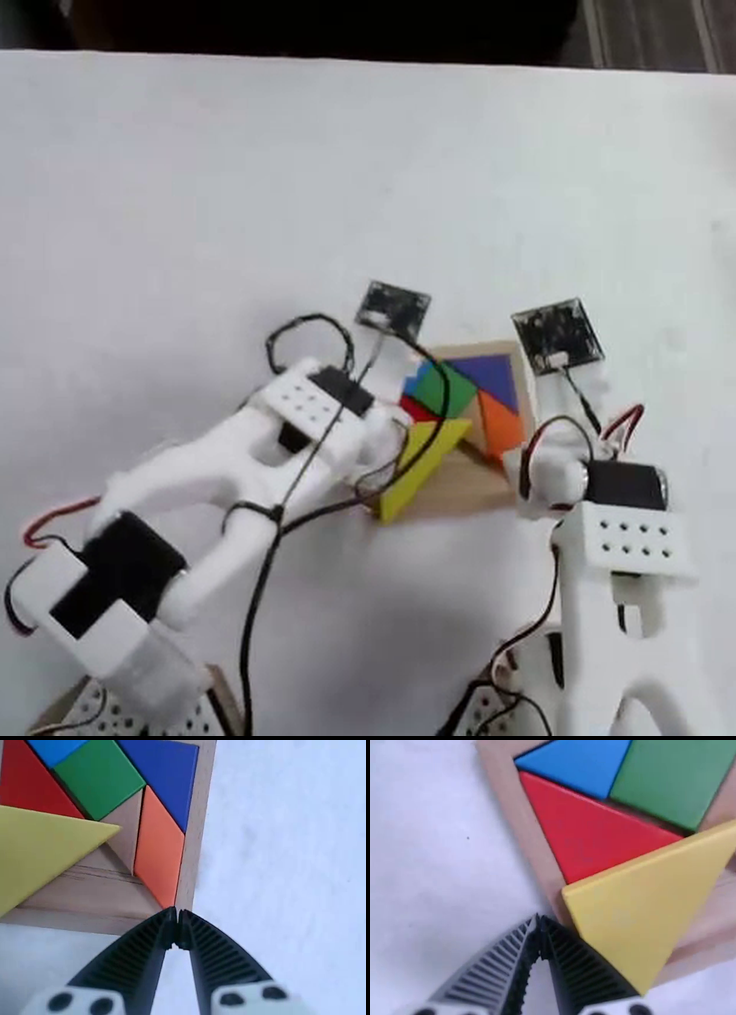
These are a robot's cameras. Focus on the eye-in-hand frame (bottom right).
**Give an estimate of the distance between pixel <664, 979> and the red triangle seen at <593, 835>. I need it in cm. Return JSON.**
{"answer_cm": 6.8}

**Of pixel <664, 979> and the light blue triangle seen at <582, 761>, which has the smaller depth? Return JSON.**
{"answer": "light blue triangle seen at <582, 761>"}

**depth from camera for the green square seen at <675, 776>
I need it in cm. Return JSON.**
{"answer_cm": 8.5}

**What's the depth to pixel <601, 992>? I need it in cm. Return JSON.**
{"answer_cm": 8.8}

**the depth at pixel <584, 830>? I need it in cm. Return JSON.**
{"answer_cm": 9.2}

